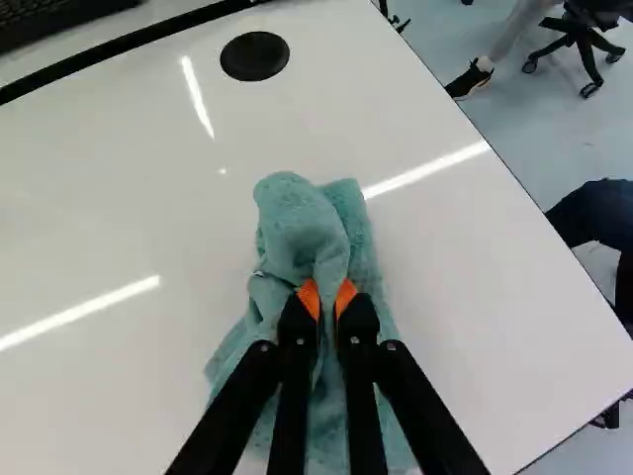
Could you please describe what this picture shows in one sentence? A black gripper with orange tips is pinching a crumpled teal cloth on a glossy white table, with people and an office chair partly visible in the background.
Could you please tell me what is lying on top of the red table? The table is white; a teal cloth is on it.
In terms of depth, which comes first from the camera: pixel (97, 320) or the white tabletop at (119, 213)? pixel (97, 320)
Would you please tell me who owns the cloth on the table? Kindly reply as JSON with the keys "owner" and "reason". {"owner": null, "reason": "The photo doesn't show who owns the cloth, so I can't tell."}
